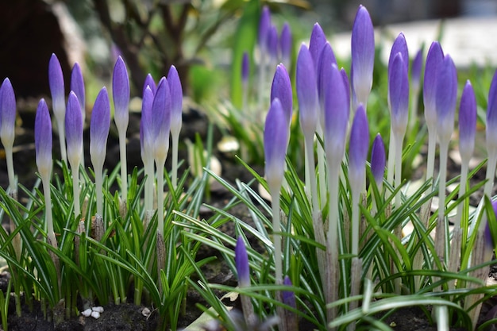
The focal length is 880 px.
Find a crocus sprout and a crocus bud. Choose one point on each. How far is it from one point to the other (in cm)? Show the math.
Crocus sprout: at (444, 139), depth ≈ 41.8 cm
Crocus bud: at (362, 55), depth ≈ 44.1 cm
Gap across the image ≈ 5.6 cm
Depth gap = 44.1 - 41.8 = 2.3 cm
Total distance = √(gap across the image² + depth gap²) = √(5.6² + 2.3²) = 6.1 cm
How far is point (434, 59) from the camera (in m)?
0.429
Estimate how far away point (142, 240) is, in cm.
48.5
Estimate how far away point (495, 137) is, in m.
0.406
